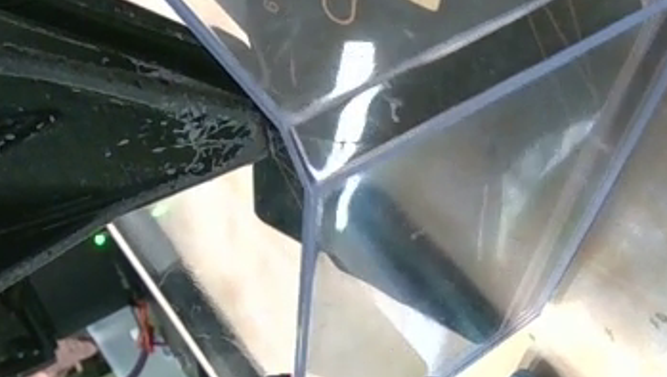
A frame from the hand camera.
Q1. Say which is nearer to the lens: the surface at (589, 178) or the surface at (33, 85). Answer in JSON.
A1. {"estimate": "surface at (33, 85)"}

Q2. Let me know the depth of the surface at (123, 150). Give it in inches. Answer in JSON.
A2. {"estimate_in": 5}

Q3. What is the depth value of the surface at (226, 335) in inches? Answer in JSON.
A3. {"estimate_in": 17}

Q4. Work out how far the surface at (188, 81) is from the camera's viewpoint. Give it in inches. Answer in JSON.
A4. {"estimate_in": 5}

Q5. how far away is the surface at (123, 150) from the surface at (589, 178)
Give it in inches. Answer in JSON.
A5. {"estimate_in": 3}

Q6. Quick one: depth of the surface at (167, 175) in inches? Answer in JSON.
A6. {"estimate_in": 5}

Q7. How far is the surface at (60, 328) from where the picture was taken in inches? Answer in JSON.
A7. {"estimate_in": 20}

